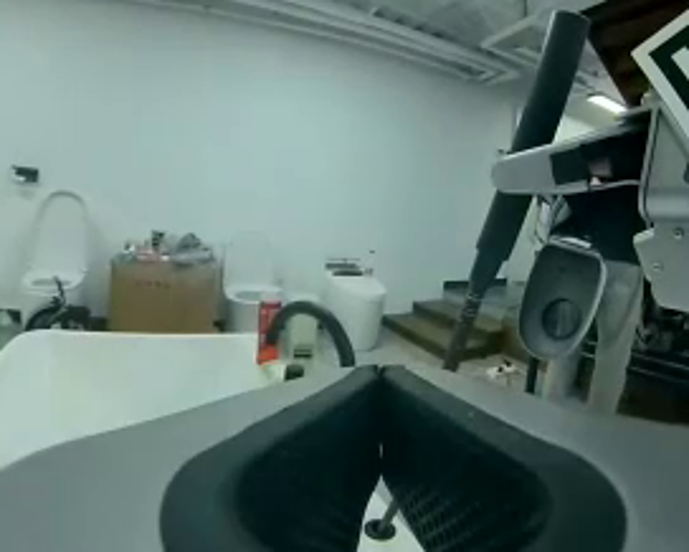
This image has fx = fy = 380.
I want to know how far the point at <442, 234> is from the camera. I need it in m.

roughly 4.917 metres

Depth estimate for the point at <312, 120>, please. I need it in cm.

roughly 395.0 centimetres

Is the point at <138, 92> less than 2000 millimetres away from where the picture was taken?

no

